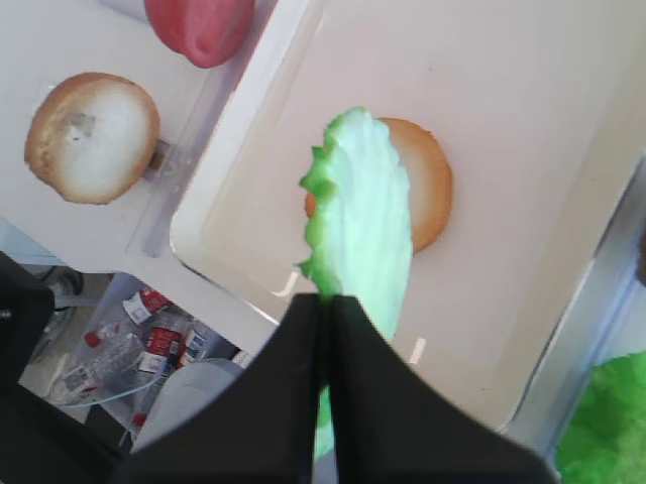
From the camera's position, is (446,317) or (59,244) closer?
(446,317)

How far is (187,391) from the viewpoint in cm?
66.7

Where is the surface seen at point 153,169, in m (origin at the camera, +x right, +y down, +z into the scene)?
(-0.138, -0.045, 0.397)

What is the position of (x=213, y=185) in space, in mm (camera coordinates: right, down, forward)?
(-84, -31, 370)

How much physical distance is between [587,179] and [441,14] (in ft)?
0.47

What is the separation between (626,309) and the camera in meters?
0.28

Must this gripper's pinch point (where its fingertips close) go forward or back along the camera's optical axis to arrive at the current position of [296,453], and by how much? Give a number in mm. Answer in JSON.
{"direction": "back", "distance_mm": 64}

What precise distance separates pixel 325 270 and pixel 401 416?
58 mm

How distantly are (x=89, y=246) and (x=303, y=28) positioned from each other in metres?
0.25

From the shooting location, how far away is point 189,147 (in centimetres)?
38.9

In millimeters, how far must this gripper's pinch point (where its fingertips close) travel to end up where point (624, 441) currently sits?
204

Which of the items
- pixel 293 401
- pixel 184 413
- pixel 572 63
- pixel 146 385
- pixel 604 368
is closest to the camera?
pixel 293 401

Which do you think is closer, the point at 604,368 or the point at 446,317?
the point at 604,368

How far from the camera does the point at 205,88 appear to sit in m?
0.39

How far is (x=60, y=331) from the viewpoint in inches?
65.18

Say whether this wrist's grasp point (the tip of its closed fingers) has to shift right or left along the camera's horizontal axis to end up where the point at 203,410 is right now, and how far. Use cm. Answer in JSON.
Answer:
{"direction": "left", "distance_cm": 1.7}

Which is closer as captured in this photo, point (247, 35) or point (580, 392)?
point (580, 392)

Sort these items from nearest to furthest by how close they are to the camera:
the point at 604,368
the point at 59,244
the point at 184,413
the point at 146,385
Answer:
the point at 604,368
the point at 59,244
the point at 184,413
the point at 146,385

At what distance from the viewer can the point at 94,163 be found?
0.34 meters

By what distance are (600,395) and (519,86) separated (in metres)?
0.19

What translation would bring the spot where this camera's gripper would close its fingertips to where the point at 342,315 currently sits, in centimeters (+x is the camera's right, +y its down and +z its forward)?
(0.4, -0.6, -1.7)

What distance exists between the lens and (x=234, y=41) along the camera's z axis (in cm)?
37.0

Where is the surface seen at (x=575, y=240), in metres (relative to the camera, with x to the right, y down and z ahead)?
(0.146, 0.008, 0.291)

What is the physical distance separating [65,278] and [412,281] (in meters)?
1.61

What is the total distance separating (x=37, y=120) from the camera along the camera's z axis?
1.009 feet

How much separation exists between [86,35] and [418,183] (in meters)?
0.33

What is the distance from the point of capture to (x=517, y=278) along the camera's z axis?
299 millimetres
